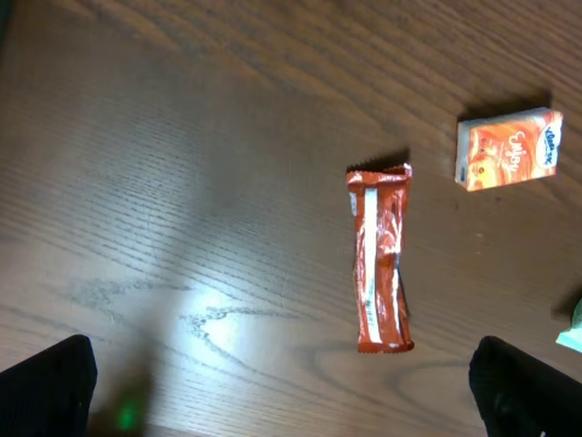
Compared with the fingertips, the orange packet @ (506, 145) sits off to the side by 6.7 in right.
Depth-wise, along the approach, the orange packet @ (506, 145) lies in front of the fingers by 8.7 in.
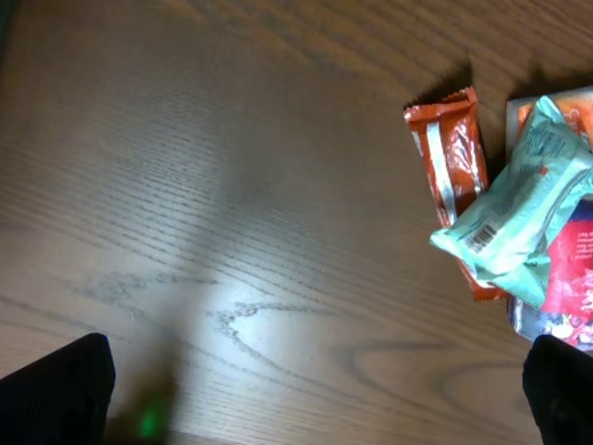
Compared with the fingertips, the pale green packet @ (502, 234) sits off to the side by 4.8 in right.
Depth-wise, along the approach, the pale green packet lies in front of the fingers by 6.9 in.
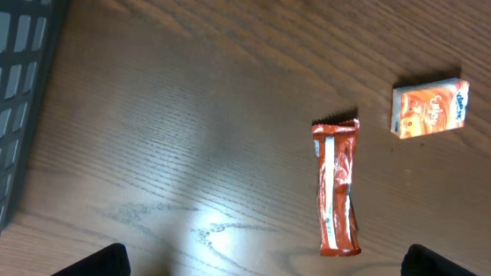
Compared with the fingertips, the orange packet @ (430, 104) sits off to the side by 6.8 in right.
Depth-wise, along the approach, the orange packet @ (430, 104) lies in front of the fingers by 8.7 in.
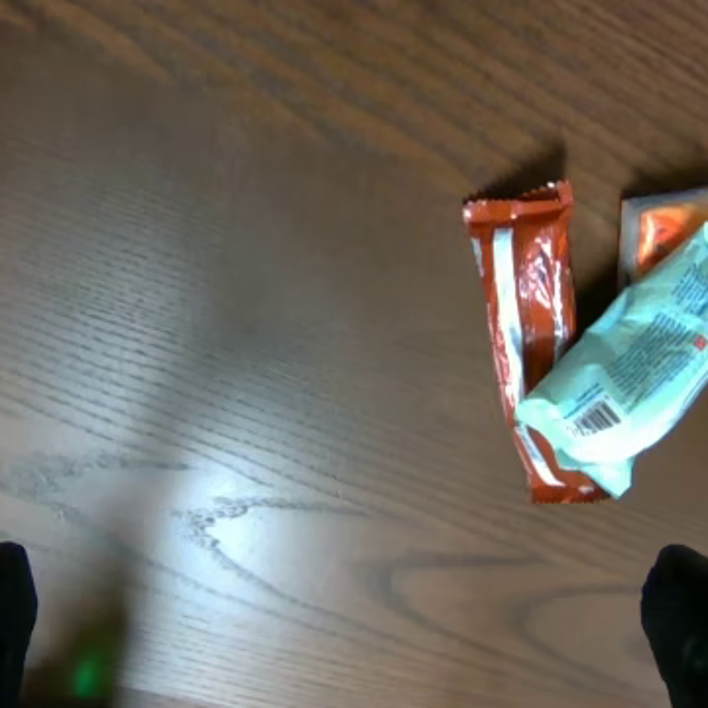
Compared with the fingertips, the pale green packet sits off to the side by 5.1 in right.
Depth-wise, along the approach, the pale green packet lies in front of the fingers by 7.2 in.
